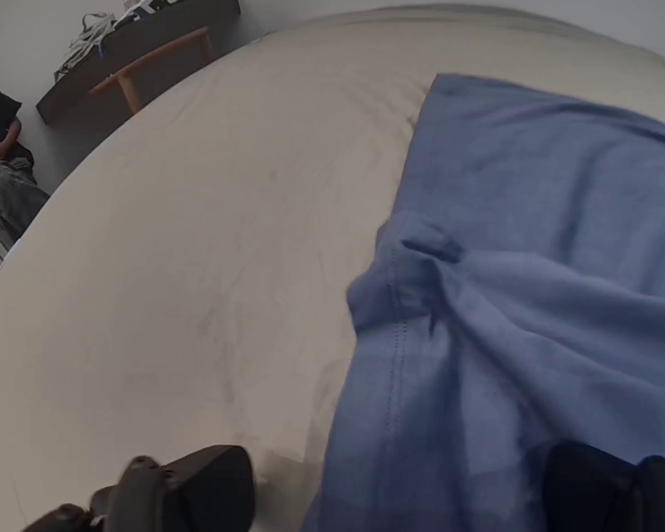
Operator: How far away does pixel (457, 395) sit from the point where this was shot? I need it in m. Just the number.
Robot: 0.10
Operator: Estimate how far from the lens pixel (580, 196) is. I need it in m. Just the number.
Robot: 0.15
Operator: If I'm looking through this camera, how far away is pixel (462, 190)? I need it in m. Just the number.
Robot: 0.17
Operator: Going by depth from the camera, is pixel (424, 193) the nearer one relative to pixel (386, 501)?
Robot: no
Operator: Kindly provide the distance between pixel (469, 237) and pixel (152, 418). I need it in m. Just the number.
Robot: 0.18
